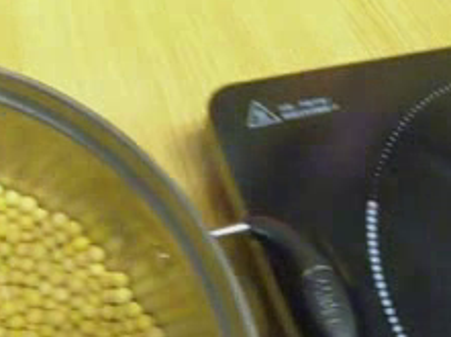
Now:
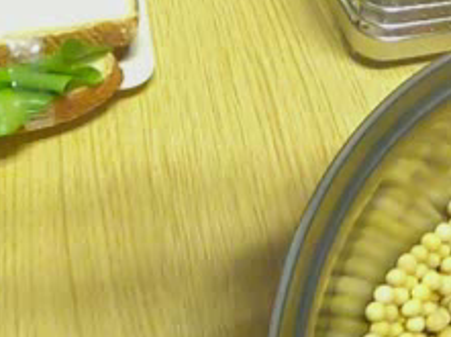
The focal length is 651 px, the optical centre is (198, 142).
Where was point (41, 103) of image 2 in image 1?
out of view
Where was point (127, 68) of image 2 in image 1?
out of view
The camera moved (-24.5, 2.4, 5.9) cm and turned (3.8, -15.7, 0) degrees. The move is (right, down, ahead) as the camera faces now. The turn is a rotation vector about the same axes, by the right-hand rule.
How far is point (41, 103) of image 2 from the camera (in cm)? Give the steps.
Match in image 1: out of view, so can't triangulate
Depth by eye ≈ 27.6 cm
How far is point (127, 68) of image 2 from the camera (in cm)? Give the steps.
Match in image 1: out of view, so can't triangulate
Depth by eye ≈ 31.0 cm
